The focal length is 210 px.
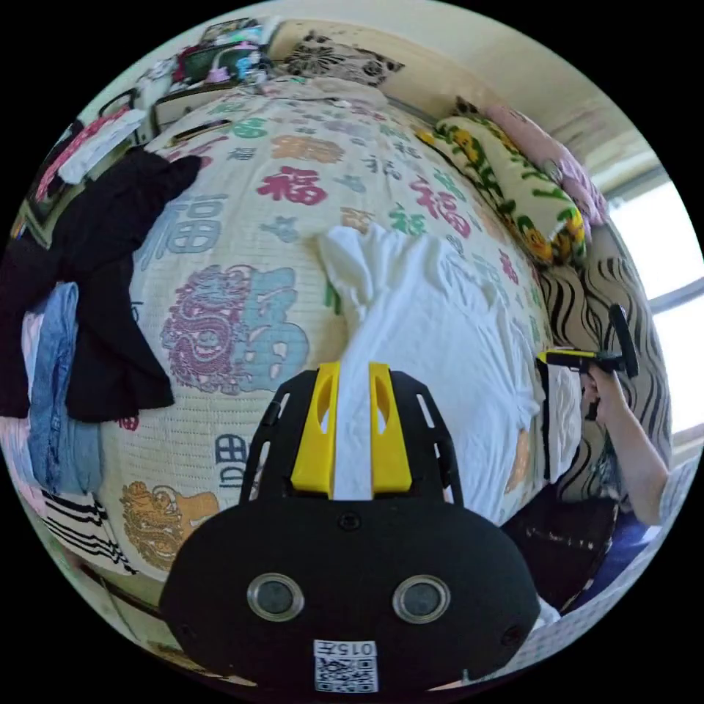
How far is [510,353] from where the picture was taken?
1.292 ft

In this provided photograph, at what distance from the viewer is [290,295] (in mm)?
244

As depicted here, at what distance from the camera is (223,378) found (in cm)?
20.0

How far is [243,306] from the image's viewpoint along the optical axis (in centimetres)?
22.1

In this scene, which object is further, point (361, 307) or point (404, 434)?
point (361, 307)

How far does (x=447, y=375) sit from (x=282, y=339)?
253 mm

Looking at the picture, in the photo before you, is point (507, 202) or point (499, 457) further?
point (507, 202)

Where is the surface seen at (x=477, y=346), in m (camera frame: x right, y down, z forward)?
(0.235, -0.024, 0.355)

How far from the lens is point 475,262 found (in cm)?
41.7

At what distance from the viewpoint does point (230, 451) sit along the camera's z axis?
0.189m

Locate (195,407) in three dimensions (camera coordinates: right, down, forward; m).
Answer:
(-0.179, 0.054, 0.183)

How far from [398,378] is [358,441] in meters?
0.167

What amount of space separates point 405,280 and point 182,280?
0.327 meters

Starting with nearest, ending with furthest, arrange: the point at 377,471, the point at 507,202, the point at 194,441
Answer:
the point at 377,471 → the point at 194,441 → the point at 507,202

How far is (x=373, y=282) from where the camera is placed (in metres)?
0.291

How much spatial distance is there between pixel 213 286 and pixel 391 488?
276mm

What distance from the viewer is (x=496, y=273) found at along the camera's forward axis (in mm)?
456

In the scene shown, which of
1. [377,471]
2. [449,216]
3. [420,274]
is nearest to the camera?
[377,471]

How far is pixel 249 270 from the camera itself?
0.230 meters

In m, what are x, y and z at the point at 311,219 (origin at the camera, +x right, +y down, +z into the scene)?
(-0.071, -0.219, 0.274)

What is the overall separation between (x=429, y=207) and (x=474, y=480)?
1.958 feet

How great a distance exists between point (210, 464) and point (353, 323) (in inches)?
9.76

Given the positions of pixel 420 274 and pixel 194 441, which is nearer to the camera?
pixel 194 441
